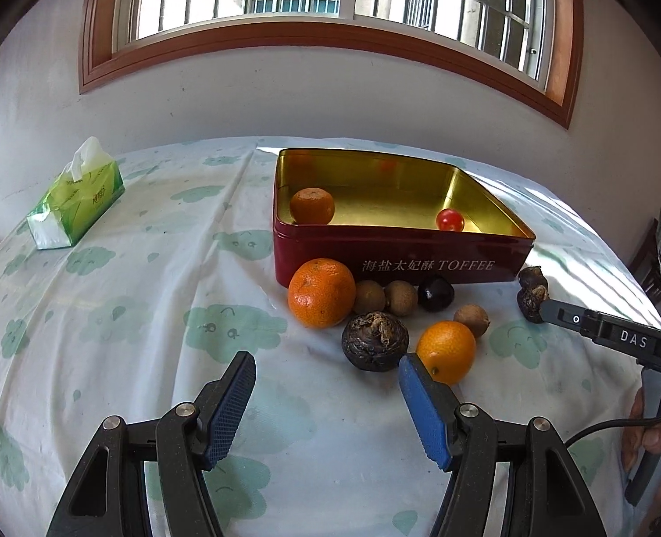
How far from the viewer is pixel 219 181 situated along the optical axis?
0.32m

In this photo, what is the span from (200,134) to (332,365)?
683 mm

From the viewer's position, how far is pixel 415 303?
0.17m

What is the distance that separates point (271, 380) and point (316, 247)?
84 mm

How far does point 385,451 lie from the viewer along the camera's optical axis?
109mm

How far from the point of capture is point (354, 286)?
158mm

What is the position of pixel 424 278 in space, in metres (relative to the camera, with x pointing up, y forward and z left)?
(-0.007, 0.200, -0.073)

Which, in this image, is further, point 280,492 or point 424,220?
point 424,220

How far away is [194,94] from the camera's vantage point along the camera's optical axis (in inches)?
19.96

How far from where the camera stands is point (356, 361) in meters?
0.14

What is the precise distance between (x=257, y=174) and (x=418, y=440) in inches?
13.78

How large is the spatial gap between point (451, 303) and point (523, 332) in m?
0.07

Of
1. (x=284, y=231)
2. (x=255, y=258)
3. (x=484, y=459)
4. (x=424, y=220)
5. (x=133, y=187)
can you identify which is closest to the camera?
(x=484, y=459)

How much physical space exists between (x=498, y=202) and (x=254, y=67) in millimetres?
592

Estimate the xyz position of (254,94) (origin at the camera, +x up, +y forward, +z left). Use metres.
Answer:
(0.425, 0.535, 0.179)

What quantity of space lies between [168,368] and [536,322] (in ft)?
0.91

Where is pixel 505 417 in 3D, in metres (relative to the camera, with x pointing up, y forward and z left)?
(-0.090, 0.121, -0.109)

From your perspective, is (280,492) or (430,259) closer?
(280,492)

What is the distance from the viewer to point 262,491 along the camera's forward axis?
88mm

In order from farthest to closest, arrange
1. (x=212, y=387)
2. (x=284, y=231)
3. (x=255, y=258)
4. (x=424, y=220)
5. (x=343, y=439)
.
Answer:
(x=424, y=220) > (x=255, y=258) > (x=284, y=231) > (x=343, y=439) > (x=212, y=387)

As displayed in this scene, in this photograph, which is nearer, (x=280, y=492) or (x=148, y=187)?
(x=280, y=492)

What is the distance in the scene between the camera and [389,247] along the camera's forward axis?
17.6cm

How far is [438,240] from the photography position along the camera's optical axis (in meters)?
0.18
